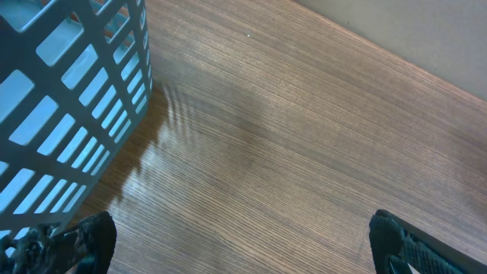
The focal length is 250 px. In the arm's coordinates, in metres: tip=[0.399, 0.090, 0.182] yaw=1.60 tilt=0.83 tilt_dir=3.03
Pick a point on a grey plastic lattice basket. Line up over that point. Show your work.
Grey plastic lattice basket: pixel (77, 79)
Going straight down, the gripper lands at: (216, 230)
Offset right in the picture ≈ -0.095 m
Offset up in the picture ≈ 0.082 m
Picture right, in the arm's axes = (cos(yaw), sin(yaw)) = (cos(1.60), sin(1.60)) = (-0.029, 1.000)
Picture up, in the arm's axes = (-sin(yaw), cos(yaw)) = (-1.000, -0.029)
Move = offset right × picture right + offset up × picture up = -0.095 × (-0.029, 1.000) + 0.082 × (-1.000, -0.029) = (-0.079, -0.097) m
New position = tip + move = (0.399, 0.090) + (-0.079, -0.097) = (0.320, -0.007) m
Distance to move = √((-0.079)² + (-0.097)²) = 0.125 m
Already lined up (within 0.02 m)? 0.125 ≥ 0.02, so no
